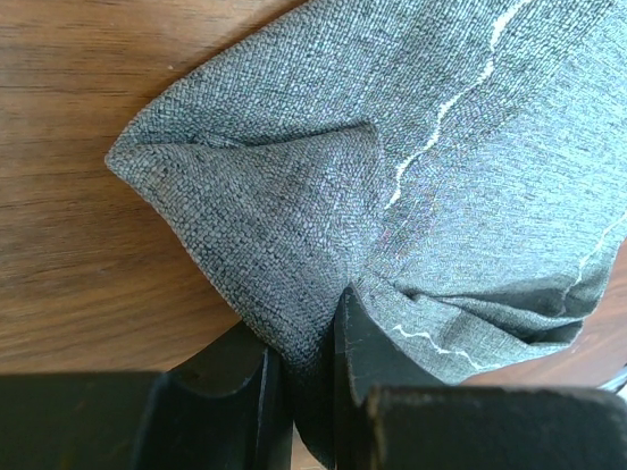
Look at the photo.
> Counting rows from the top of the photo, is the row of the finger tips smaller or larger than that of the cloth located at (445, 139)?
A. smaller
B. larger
B
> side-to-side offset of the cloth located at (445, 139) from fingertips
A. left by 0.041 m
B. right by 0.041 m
B
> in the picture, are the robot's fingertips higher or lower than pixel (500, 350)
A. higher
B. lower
A
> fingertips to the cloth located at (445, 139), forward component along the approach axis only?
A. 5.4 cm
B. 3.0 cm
B
